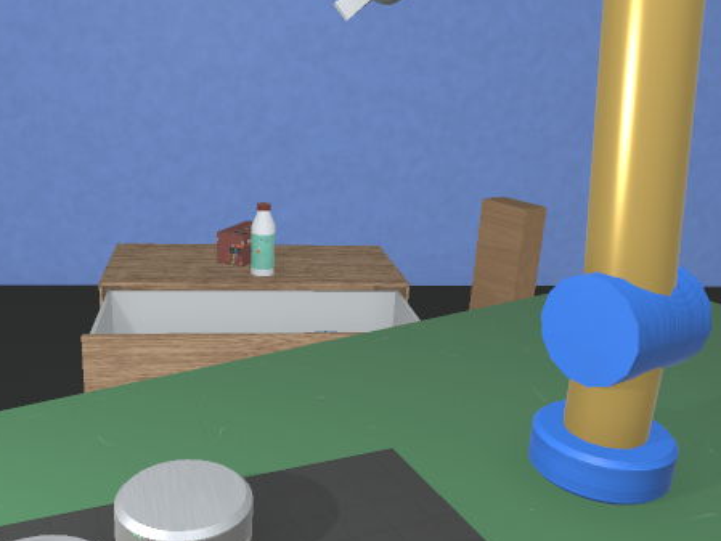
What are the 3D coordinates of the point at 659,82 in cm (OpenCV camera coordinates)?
(18.9, -11.9, 48.6)

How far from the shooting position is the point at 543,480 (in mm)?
561

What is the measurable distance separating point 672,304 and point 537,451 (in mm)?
147

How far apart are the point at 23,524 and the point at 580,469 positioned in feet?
1.25

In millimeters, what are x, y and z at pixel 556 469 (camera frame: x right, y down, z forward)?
(143, 146, 548)

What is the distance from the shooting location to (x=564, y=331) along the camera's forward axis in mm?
539

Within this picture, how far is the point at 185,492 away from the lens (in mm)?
450

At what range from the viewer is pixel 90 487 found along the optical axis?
1.659ft

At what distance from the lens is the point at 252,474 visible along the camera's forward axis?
0.54m

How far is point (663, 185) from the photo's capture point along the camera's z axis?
499 millimetres

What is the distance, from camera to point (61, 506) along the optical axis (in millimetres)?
482

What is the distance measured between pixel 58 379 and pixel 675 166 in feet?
8.15

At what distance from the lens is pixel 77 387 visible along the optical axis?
2527 millimetres

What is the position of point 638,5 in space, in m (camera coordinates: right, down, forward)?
(0.173, -0.166, 0.481)

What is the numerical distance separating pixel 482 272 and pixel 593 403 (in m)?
2.06

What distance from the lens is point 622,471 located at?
0.53 meters
